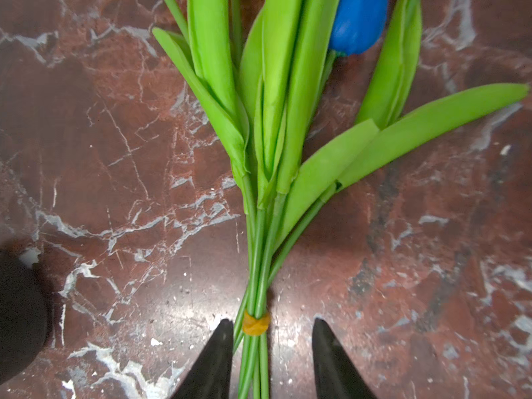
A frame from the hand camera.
remaining fingertip advance to the thin green tulip stem at <179, 18>:
11.1 centimetres.
lateral and vertical fingertip move to the thin green tulip stem at <179, 18>:
Left 5.4 centimetres, then up 12.0 centimetres.
fingertips to the black vase at <13, 301>:
18.7 centimetres.
